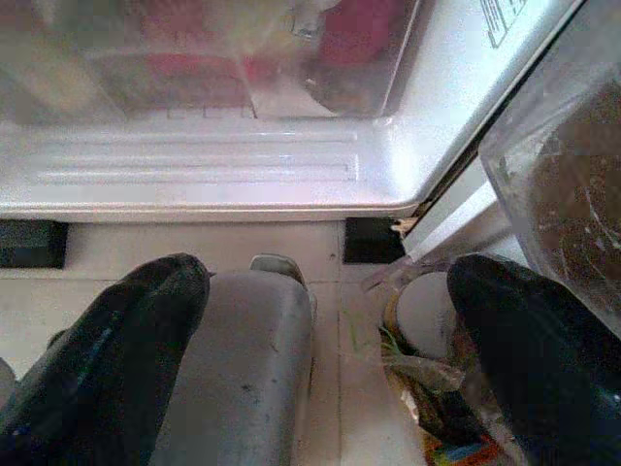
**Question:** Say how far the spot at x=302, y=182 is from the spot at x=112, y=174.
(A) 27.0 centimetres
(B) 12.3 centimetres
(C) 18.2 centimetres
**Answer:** (A)

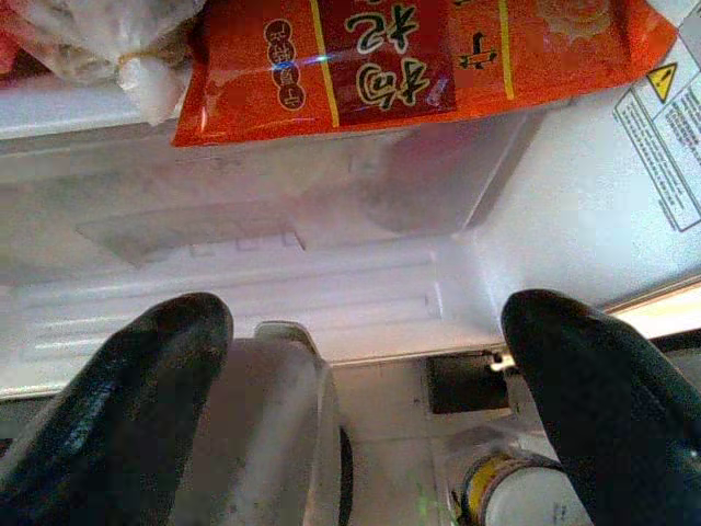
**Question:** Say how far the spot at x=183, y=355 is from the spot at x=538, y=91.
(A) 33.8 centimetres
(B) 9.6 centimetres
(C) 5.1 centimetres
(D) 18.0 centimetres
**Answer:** (D)

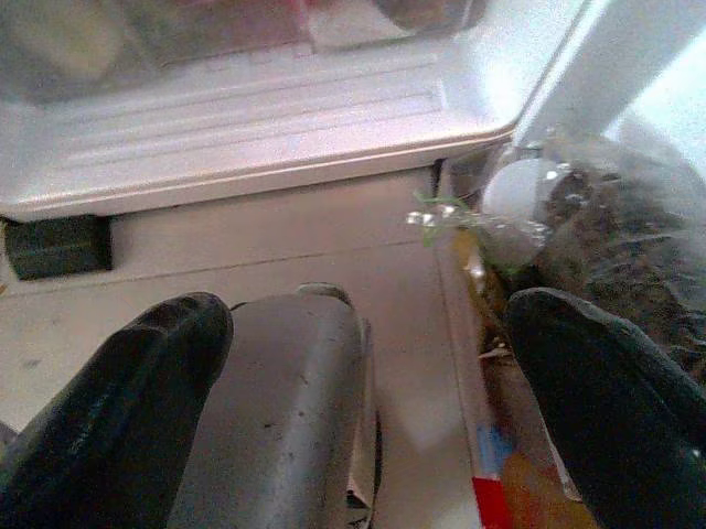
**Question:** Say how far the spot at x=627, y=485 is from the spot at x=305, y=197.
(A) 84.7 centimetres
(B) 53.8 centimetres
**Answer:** (B)

